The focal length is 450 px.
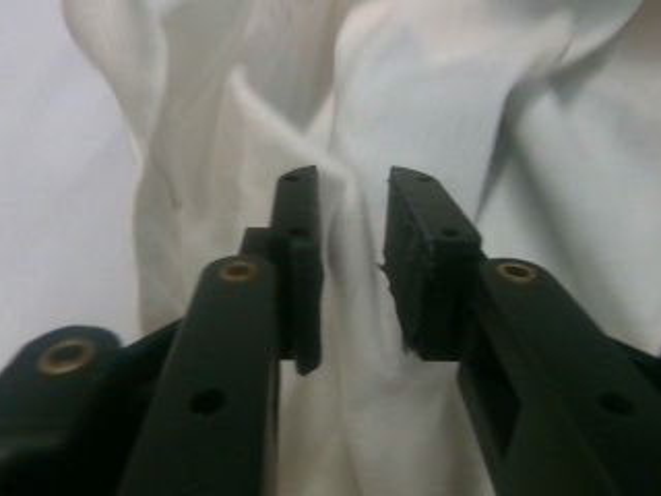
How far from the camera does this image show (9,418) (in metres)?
0.050

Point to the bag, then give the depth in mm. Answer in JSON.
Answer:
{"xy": [354, 125], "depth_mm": 124}

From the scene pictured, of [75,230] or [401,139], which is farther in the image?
[75,230]

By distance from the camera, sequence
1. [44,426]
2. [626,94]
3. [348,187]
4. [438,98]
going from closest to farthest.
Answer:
[44,426], [348,187], [438,98], [626,94]

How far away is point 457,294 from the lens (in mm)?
80

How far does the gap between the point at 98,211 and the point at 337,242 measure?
0.113 meters

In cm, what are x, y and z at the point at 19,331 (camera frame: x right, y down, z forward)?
(-10.8, 2.9, 15.2)

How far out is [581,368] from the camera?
0.055 meters

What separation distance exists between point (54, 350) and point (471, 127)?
0.113 metres

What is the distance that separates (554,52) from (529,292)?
117mm

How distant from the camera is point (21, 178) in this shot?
0.174 m

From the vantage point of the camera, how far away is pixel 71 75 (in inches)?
7.58

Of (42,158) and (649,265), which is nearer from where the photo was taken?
(649,265)

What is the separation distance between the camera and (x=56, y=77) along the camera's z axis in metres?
0.192

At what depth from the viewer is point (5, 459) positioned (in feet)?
0.144

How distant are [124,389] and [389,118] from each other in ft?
0.314

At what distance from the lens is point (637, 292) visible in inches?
5.40

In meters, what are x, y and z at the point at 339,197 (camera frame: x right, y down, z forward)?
(0.002, -0.012, 0.105)
